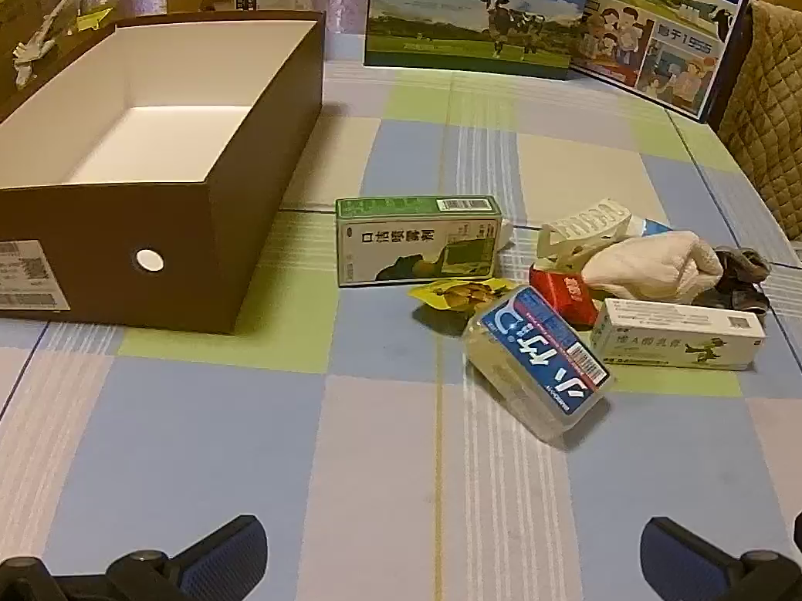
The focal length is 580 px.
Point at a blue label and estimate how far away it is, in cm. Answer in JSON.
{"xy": [548, 349], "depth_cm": 31.6}
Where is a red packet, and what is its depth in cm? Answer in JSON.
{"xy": [566, 294], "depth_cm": 36.9}
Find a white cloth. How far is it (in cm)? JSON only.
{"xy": [672, 266], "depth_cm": 37.1}
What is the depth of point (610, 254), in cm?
39.5
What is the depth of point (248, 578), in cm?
11.7
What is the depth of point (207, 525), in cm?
26.2
